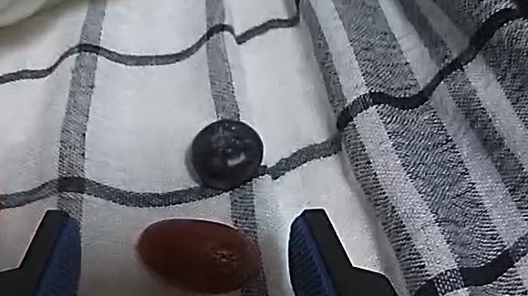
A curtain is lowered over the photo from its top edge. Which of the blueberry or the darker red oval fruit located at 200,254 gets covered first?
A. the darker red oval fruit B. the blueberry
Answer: B
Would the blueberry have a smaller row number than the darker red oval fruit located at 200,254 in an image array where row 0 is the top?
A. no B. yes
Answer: B
